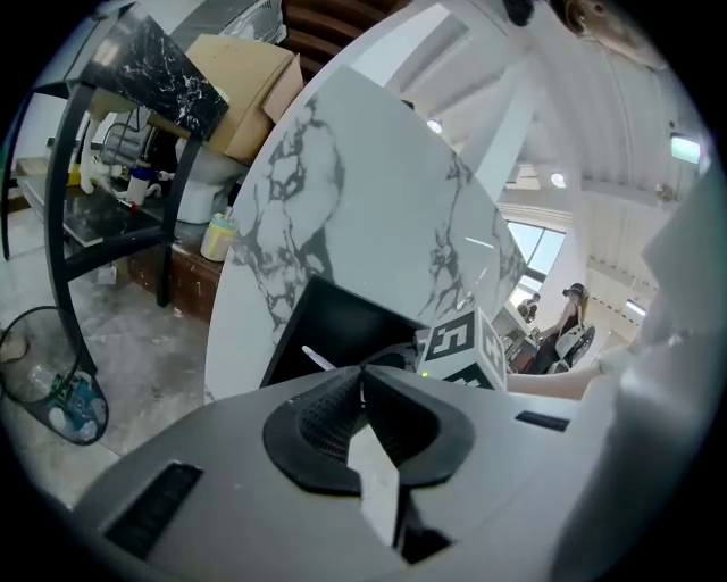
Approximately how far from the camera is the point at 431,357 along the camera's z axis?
142mm

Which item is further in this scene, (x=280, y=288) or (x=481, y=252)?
(x=481, y=252)

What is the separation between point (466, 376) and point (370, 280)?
135 millimetres

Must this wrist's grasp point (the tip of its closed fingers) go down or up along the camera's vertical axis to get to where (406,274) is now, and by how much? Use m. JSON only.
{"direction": "up", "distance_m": 0.067}

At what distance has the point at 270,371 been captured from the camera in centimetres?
20.6

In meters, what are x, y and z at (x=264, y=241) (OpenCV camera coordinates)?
(-0.095, -0.043, 0.150)

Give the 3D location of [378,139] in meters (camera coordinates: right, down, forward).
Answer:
(0.017, -0.145, 0.137)

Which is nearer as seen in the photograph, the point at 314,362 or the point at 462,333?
the point at 462,333

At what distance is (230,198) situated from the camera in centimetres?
92.8

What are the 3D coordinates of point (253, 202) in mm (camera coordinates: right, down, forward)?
(-100, -77, 134)

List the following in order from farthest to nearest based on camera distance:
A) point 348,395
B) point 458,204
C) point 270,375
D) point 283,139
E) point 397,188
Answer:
point 270,375 → point 458,204 → point 397,188 → point 283,139 → point 348,395

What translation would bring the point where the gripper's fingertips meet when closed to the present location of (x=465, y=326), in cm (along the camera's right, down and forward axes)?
(8.6, -1.6, 2.9)

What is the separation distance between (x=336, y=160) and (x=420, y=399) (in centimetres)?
18.9

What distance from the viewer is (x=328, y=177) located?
0.143 m

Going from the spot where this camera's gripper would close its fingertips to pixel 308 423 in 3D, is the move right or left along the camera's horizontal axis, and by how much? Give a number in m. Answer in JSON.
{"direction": "left", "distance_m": 0.031}

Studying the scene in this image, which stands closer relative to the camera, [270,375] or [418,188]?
[418,188]

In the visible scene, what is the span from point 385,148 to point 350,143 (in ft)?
0.117

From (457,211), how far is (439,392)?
0.205 meters

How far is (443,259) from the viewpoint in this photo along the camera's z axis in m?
0.210

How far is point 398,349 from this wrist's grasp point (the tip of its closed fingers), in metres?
0.129

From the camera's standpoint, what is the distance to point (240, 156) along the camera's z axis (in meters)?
0.518

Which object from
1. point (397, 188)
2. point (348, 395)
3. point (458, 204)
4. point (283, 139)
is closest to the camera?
point (348, 395)

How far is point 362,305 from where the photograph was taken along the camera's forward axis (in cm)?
20.2

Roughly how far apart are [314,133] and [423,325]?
271 mm

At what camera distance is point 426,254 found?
20.1cm

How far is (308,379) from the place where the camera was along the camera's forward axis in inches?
3.40

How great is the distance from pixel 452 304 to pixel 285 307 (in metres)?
0.237
